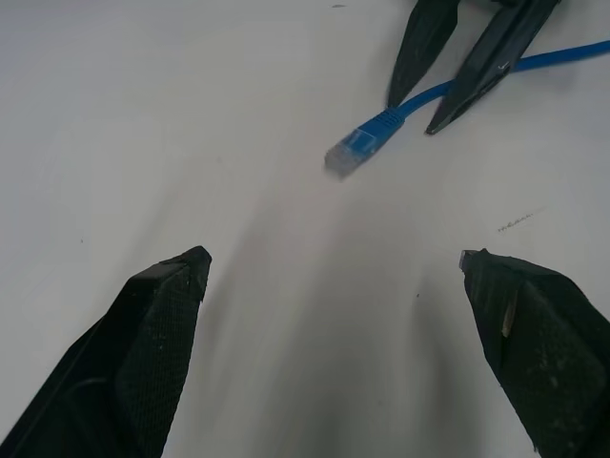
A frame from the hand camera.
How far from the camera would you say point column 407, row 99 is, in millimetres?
179mm
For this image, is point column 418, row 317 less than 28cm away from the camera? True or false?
True
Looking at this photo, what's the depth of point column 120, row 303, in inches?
2.7in
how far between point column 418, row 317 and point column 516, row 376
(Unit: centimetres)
6.6cm
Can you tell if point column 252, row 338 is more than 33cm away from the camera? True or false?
False
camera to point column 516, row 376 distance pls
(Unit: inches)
3.0in
